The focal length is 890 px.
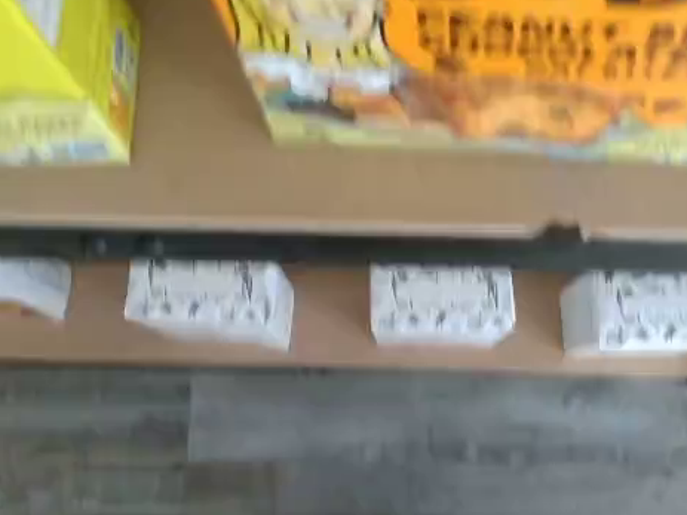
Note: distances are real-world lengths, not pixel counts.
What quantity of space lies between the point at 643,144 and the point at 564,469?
2.449 ft

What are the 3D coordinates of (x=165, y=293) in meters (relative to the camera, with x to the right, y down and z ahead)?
(-0.148, 0.030, 0.758)

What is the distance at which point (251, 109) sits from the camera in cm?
30.2

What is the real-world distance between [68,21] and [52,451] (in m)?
0.835

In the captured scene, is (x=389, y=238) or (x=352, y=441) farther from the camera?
(x=352, y=441)

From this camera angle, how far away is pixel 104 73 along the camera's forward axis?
272 millimetres

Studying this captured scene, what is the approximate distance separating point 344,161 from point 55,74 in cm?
9.5

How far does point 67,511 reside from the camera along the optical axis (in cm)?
98.2

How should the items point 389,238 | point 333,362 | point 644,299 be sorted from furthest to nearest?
point 333,362 > point 644,299 > point 389,238

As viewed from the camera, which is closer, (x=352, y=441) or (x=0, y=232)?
(x=0, y=232)

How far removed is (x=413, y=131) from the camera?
0.271 metres

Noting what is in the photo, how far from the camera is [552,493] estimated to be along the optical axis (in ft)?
3.113

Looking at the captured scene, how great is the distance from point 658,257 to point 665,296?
42.8 cm

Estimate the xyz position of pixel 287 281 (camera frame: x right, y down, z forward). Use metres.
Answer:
(-0.054, 0.023, 0.865)

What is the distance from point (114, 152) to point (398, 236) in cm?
9.9

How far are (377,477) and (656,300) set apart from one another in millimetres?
380

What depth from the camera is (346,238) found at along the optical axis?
0.316m

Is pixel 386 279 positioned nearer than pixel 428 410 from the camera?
Yes

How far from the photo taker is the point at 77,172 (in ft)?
0.992

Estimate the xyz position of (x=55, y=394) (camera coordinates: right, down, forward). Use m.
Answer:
(-0.314, 0.149, 1.006)

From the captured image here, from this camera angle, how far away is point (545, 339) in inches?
35.42

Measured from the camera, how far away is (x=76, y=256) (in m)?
0.334

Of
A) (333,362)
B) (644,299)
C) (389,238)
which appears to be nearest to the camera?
(389,238)
